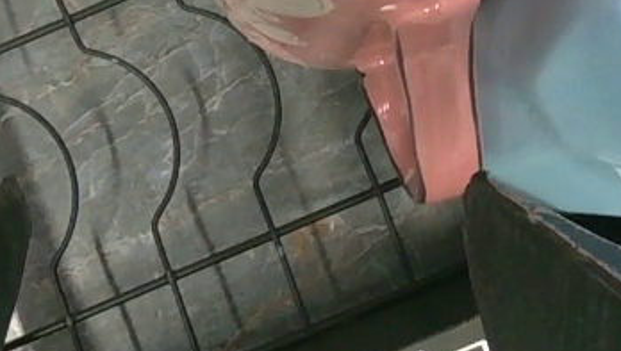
[INFO] depth to the surface at (241, 168): 27 centimetres.
[INFO] the surface at (141, 25) depth from viewpoint: 26 centimetres.
[INFO] depth at the surface at (488, 257): 14 centimetres.
